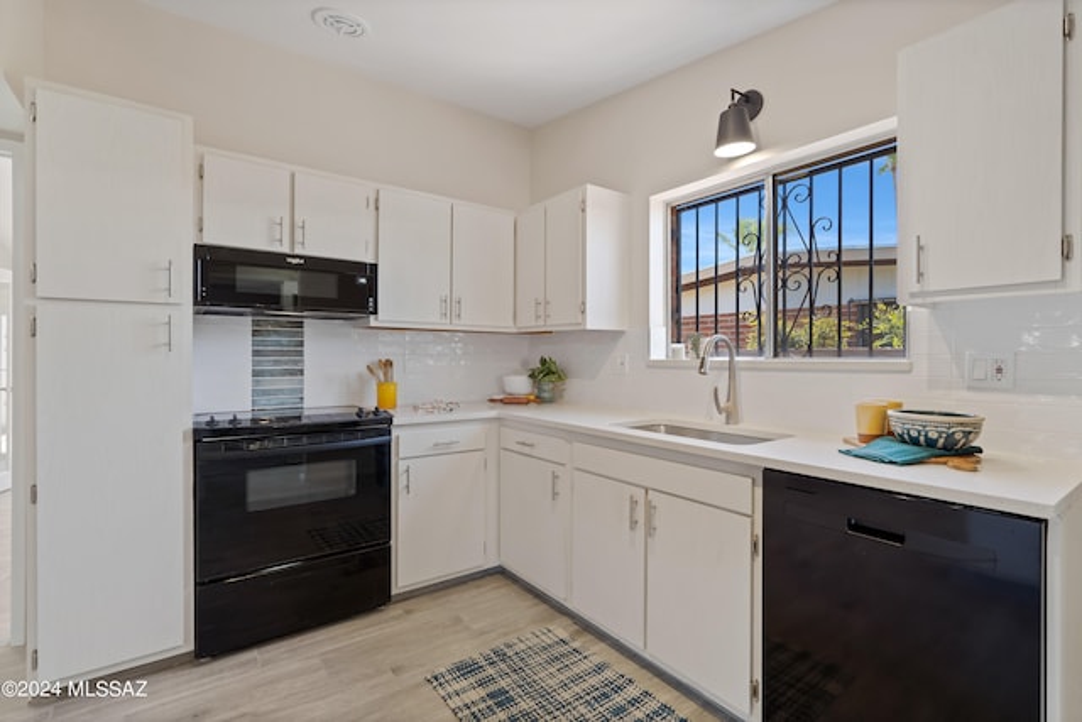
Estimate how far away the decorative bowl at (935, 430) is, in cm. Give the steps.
Opposite edges: (888, 425), (981, 434)
Actual size ≈ 27.2 cm
Size in pixels = √((981 - 888)² + (434 - 425)²) = 93 px
Focal length ≈ 520 px
Distance = focal length × actual size / size in pixels = 520 × 27.2 / 93 = 152.1 cm
